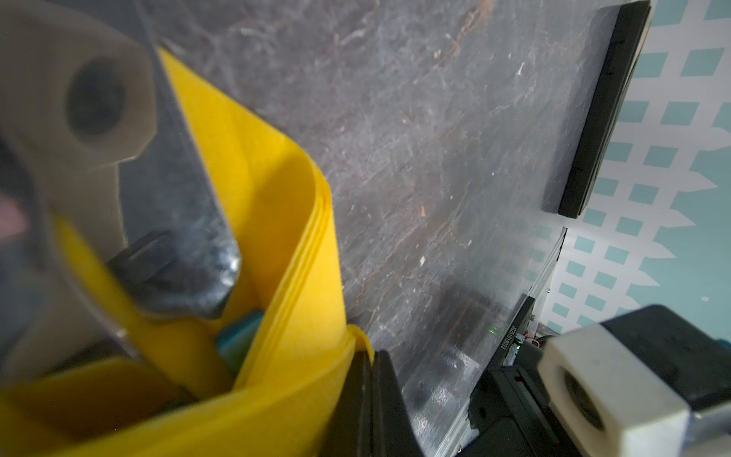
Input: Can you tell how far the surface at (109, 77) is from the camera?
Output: 3.7 cm
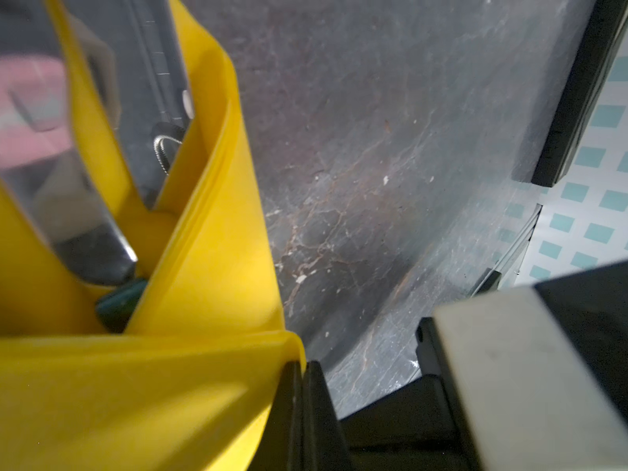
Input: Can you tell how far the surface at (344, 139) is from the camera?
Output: 10.6 cm
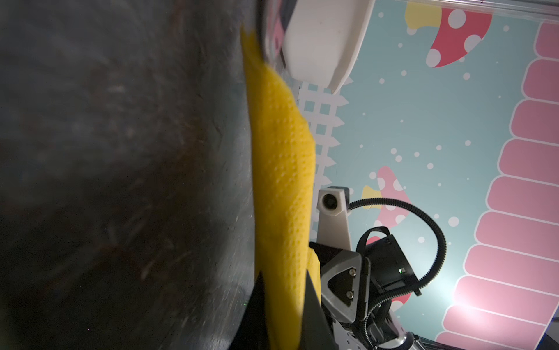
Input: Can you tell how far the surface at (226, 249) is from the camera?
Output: 13.0 cm
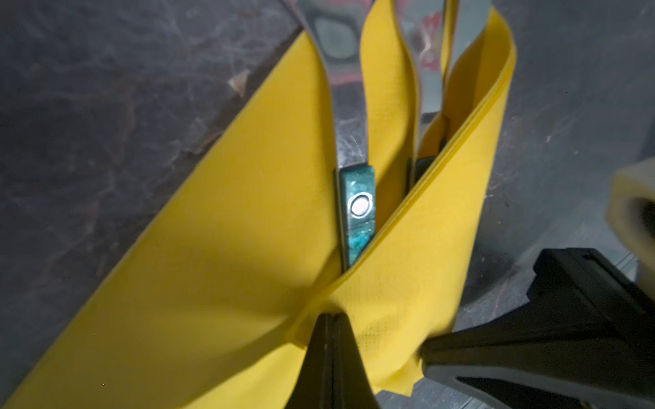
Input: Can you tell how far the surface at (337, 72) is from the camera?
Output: 6.6 cm
